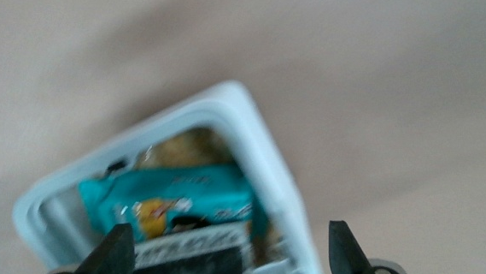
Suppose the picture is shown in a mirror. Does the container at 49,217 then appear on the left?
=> No.
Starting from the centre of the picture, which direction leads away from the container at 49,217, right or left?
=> Right.
